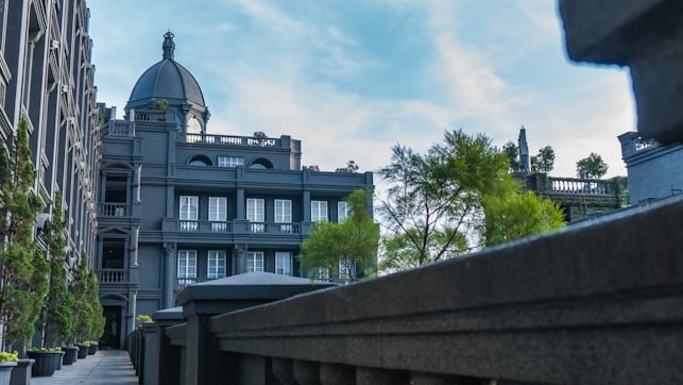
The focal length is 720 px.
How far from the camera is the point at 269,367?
273 centimetres

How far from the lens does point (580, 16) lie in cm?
58

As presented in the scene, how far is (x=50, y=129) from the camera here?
59.3 ft

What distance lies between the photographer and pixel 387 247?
16.0m

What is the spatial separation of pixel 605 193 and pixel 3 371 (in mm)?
25615

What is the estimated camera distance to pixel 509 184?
48.3ft

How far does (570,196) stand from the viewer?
28280mm

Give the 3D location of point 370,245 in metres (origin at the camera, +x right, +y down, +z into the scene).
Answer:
(0.70, 1.29, 17.66)

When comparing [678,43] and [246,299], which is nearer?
[678,43]

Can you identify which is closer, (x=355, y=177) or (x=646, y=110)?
(x=646, y=110)

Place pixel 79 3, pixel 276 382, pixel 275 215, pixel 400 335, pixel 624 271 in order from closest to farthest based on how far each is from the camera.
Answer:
pixel 624 271, pixel 400 335, pixel 276 382, pixel 79 3, pixel 275 215

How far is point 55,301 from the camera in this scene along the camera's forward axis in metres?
15.9

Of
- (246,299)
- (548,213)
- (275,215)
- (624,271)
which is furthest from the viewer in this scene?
(275,215)

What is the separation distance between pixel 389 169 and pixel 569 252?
14.8 m

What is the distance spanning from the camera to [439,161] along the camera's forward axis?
14981mm

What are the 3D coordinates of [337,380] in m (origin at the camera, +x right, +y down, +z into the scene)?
(-0.01, 0.49, 1.89)

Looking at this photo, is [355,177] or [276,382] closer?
[276,382]

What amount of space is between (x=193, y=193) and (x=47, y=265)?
3057 cm

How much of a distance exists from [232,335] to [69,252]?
20494 mm

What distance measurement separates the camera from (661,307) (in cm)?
67

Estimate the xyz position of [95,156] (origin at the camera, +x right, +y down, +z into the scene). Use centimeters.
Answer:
(-1193, -172, 3492)

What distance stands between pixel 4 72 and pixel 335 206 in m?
31.1

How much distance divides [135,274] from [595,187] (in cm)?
2273
